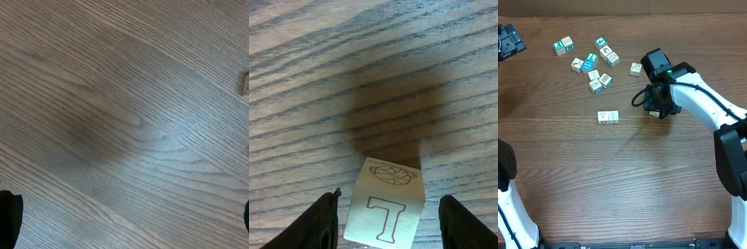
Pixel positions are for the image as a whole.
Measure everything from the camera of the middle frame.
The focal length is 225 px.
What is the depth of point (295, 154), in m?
0.123
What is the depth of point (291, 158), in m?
0.124
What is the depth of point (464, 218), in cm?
7.2
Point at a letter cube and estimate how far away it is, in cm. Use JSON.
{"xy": [383, 210], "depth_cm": 9.3}
